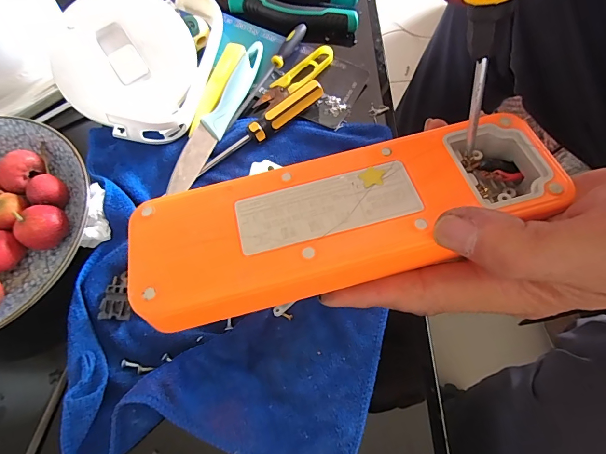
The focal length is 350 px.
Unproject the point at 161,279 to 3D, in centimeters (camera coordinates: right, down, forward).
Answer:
(-5.7, 2.1, 14.4)

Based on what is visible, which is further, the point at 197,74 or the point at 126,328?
the point at 197,74

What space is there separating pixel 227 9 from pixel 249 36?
0.158ft

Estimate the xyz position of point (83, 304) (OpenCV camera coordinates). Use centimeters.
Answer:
(-15.8, 5.6, 25.6)

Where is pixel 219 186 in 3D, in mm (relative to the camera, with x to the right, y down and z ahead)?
(-39, -19, 167)

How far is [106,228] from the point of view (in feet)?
0.91

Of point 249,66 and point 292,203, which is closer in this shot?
point 292,203

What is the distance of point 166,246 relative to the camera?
151 millimetres

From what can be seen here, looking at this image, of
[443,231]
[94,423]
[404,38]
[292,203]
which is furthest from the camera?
[404,38]

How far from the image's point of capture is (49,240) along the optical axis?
0.842 ft

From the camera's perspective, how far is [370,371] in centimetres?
24.1

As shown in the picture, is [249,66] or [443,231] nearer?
[443,231]

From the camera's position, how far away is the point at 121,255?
0.27 m

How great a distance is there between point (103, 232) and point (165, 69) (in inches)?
5.96

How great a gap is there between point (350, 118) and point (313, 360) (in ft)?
0.70

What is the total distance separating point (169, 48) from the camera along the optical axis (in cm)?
31.6

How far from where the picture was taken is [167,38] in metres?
0.32

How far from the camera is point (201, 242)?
0.15 meters

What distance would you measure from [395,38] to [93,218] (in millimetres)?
916

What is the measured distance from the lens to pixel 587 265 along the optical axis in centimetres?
11.6

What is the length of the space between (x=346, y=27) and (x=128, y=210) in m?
0.28

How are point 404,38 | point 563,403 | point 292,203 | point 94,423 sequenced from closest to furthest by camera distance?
1. point 292,203
2. point 563,403
3. point 94,423
4. point 404,38
